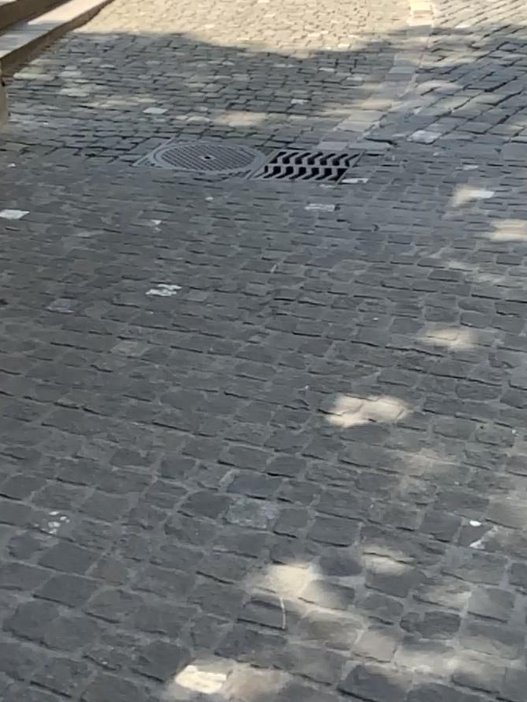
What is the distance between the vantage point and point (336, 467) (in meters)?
2.85

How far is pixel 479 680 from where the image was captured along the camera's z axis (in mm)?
2166

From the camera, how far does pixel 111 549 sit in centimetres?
254

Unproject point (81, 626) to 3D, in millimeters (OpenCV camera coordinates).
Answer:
(-324, 491, 2300)

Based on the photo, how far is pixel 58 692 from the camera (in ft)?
7.00

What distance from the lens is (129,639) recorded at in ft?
7.44

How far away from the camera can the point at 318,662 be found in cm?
221

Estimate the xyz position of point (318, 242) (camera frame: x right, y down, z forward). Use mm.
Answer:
(187, -366, 4216)

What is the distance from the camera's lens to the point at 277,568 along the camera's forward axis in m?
2.48

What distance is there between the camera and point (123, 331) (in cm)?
357

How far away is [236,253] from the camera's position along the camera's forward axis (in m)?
4.13
